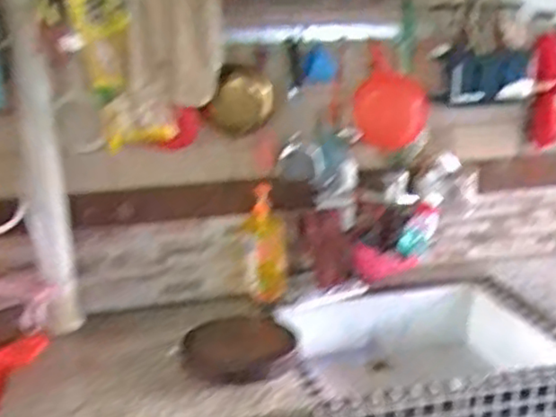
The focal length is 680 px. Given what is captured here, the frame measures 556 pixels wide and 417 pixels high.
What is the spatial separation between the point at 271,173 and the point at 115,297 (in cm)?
53.6

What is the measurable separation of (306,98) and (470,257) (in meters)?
0.734

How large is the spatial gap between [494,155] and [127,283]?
1079mm

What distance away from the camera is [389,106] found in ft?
5.693

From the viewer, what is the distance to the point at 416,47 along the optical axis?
1.779m

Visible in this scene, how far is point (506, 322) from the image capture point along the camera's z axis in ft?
5.761

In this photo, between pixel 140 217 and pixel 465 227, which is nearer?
pixel 140 217

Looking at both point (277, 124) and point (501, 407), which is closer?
point (501, 407)

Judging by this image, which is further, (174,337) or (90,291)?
(90,291)

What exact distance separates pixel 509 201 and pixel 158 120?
1048 millimetres

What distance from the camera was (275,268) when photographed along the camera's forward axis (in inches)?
69.93

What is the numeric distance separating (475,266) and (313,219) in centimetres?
61.9

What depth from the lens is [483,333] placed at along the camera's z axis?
1815 mm

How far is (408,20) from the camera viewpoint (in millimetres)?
1735

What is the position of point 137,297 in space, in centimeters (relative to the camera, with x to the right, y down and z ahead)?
(-37.8, 24.1, 182.2)

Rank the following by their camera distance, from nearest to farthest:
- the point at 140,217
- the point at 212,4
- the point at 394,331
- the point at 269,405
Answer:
the point at 269,405 < the point at 212,4 < the point at 140,217 < the point at 394,331

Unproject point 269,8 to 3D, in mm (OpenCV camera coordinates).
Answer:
(-18, -449, 1544)

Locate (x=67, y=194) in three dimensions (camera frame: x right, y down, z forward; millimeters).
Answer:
(-490, -32, 1588)

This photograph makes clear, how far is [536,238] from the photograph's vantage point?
2.052 m

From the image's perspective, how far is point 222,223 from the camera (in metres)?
1.715

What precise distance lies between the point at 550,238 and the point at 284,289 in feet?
2.854

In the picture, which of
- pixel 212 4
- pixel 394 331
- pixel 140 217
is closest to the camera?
pixel 212 4

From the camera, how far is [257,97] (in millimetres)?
1628
